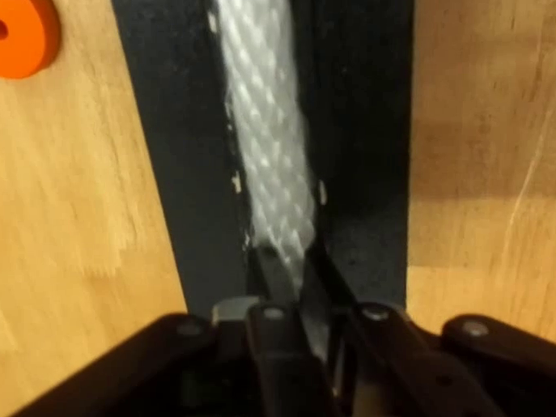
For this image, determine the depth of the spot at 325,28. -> The spot at 325,28 sits 141 millimeters from the camera.
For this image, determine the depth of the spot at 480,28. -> The spot at 480,28 sits 192 millimeters from the camera.
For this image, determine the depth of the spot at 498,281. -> The spot at 498,281 sits 245 millimeters from the camera.
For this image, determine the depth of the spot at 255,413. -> The spot at 255,413 sits 104 millimeters from the camera.
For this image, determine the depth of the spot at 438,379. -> The spot at 438,379 sits 102 millimeters from the camera.
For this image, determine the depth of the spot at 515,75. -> The spot at 515,75 sits 199 millimeters from the camera.
